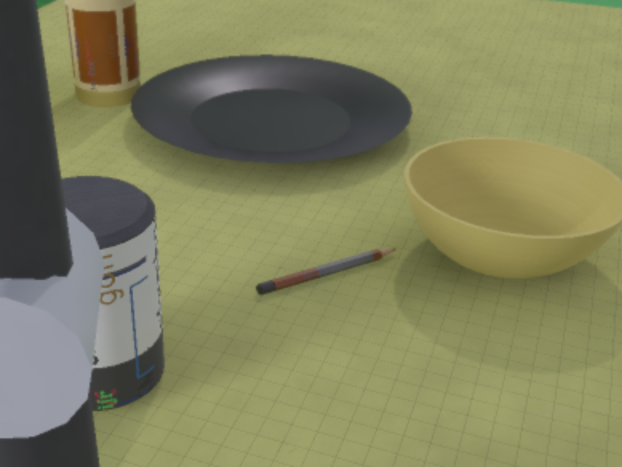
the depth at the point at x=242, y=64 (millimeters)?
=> 882
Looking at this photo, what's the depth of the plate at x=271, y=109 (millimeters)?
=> 813
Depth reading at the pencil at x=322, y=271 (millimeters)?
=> 567
